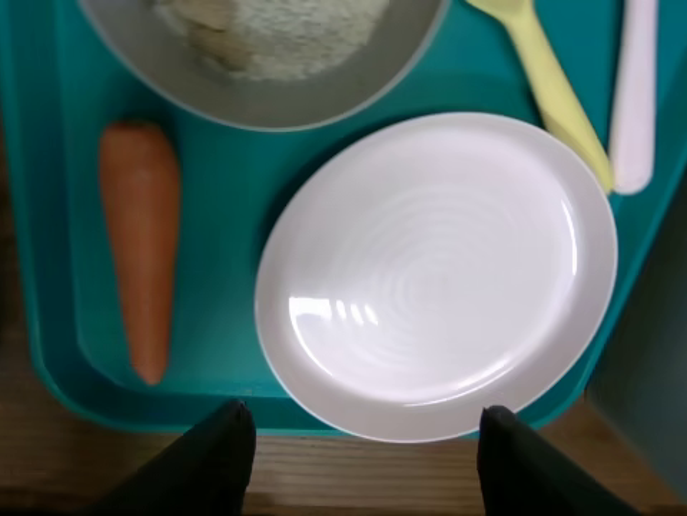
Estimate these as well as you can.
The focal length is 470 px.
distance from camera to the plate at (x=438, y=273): 9.6 inches
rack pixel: no rack in this image
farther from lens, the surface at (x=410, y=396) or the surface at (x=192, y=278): the surface at (x=410, y=396)
